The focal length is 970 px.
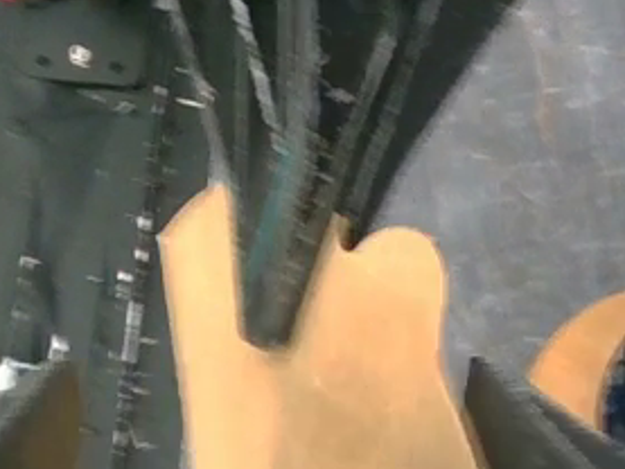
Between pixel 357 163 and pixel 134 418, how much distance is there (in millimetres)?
369

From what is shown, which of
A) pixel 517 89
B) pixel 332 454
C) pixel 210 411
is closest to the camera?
pixel 332 454

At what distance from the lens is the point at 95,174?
522 mm

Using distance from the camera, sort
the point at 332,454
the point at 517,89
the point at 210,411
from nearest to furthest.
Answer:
1. the point at 332,454
2. the point at 210,411
3. the point at 517,89

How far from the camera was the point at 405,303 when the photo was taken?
0.158 m

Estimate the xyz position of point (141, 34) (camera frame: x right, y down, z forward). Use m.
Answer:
(-0.095, -0.110, 0.538)

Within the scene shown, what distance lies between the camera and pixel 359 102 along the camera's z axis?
0.147 m

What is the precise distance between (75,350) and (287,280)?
35.9cm

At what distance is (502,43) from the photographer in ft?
1.826

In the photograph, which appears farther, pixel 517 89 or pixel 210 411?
pixel 517 89

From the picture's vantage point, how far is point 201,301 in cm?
19.1

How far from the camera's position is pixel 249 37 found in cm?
16.1

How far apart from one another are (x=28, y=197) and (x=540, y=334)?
0.920 feet

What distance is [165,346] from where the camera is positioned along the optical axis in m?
0.506

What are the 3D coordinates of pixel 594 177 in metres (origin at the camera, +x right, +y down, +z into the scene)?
(0.154, -0.031, 0.538)

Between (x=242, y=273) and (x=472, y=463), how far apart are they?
53 millimetres

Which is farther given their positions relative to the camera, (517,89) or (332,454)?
(517,89)

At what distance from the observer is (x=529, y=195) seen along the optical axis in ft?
1.749

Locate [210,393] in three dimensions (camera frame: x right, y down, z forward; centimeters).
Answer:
(-1.9, 3.0, 18.1)

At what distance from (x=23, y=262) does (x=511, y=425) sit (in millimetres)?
421

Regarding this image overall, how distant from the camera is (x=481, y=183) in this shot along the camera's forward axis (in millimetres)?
534

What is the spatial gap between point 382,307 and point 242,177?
0.110 ft
